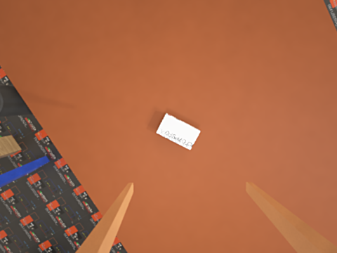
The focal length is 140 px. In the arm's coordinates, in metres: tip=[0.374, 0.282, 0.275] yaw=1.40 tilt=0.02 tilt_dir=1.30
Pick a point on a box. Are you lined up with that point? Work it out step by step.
Box: at (178, 131)
Where the gripper would land: (175, 133)
Gap right in the picture ≈ 0.007 m
Gap up in the picture ≈ 0.004 m
Picture right, in the arm's axes = (cos(yaw), sin(yaw)) = (cos(1.40), sin(1.40)) = (0.170, 0.985)
Picture up, in the arm's axes = (-sin(yaw), cos(yaw)) = (-0.985, 0.170)
Move = gap right · picture right + gap up · picture up = 0.007 · (0.170, 0.985) + 0.004 · (-0.985, 0.170) = (-0.003, 0.008) m
Target = tip + move = (0.374, 0.282) + (-0.003, 0.008) = (0.371, 0.290) m
Distance to move = √((-0.003)² + 0.008²) = 0.009 m
Lined up (within 0.02 m)? 0.009 < 0.02, so yes
